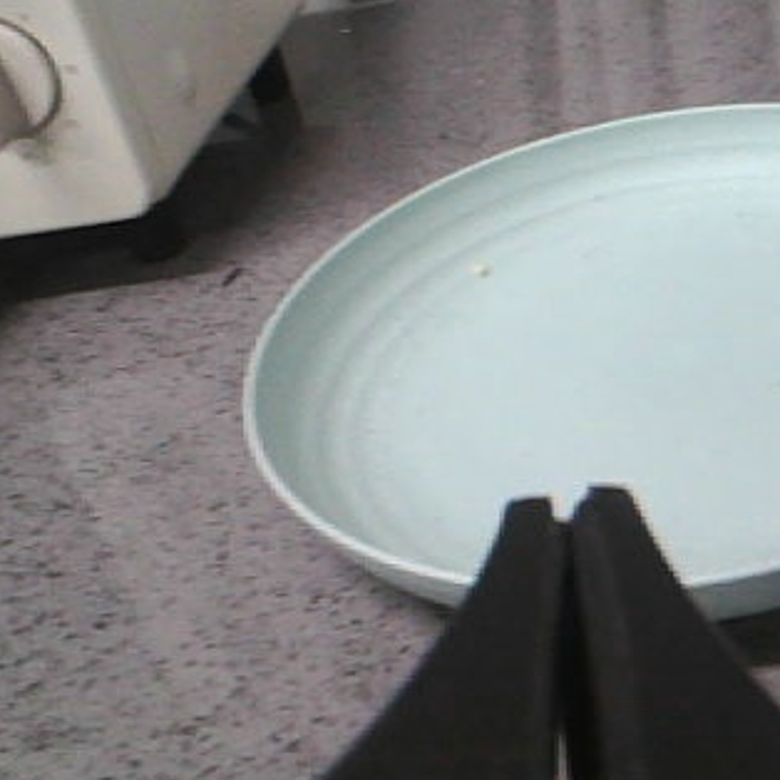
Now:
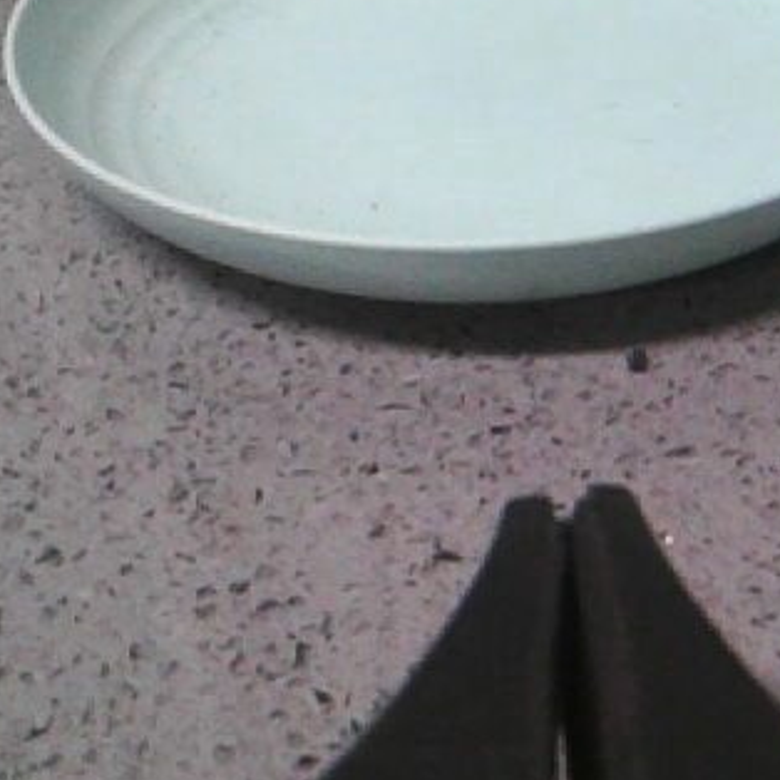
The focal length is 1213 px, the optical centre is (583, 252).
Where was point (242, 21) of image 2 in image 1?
[436, 331]
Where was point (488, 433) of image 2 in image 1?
hidden
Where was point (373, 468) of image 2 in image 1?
out of view
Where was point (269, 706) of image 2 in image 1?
out of view
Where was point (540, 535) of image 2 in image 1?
on the gripper
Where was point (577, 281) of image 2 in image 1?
[767, 602]
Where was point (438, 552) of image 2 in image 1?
out of view
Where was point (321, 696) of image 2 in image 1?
out of view
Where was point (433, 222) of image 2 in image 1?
hidden
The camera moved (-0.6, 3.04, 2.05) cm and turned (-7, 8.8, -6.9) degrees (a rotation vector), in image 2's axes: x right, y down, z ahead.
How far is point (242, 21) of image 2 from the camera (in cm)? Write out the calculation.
Match in image 1: (436, 331)
Lens distortion: small
Without the rotation = (436, 331) rotated by (7, -8.8, 6.9) degrees = (242, 153)
Shift in y = 153 - 21 = 132 px
Pixels from centre = 153 - 252 = -99 px
Depth = (focal length * move down - pixels from centre * move ahead) / shift = (1213 * 3.04 - (-99) * 2.05) / 132 = (3687.52 - (-202.95)) / 132 = 3890.47 / 132 = 29.5 cm
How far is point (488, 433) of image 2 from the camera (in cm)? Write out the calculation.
Match in image 1: hidden, so can't triangulate
Estimated depth: about 19.1 cm
